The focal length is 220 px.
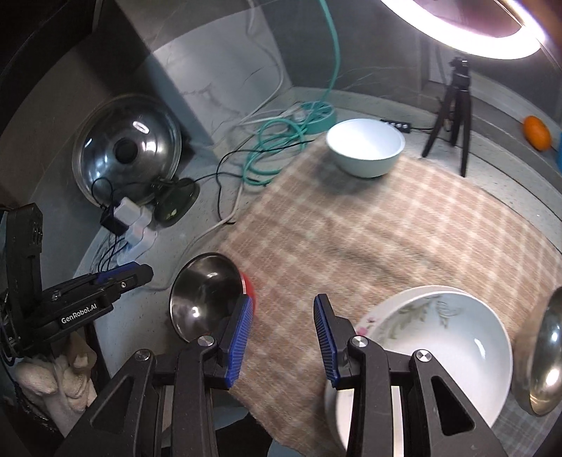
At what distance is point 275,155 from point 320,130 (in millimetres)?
117

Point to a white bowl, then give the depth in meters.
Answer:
(365, 146), 0.286 meters

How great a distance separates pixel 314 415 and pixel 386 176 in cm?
32.7

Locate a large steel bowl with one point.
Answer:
[543,354]

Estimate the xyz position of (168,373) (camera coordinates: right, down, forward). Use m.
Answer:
(-0.042, 0.048, 0.062)

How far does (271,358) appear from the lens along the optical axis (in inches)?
8.91

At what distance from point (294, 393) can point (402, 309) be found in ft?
0.474

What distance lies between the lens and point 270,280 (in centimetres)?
27.2

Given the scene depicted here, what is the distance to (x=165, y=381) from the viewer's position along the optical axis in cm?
6.2

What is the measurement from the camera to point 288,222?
0.993ft

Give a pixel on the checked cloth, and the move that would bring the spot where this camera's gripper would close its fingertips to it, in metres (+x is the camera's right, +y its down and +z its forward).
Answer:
(368, 239), offset (0.105, -0.043, 0.122)

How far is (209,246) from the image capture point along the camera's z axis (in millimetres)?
369

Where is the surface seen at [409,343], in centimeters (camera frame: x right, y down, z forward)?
(12.0, 9.4, 16.4)

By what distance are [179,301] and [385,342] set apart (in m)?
0.236

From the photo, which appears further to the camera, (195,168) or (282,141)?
(195,168)

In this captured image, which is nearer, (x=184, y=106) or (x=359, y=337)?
(x=359, y=337)

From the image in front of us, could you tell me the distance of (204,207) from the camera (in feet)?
1.394

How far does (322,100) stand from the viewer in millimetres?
465

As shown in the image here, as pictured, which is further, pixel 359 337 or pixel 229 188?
pixel 229 188

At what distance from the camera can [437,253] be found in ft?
0.695
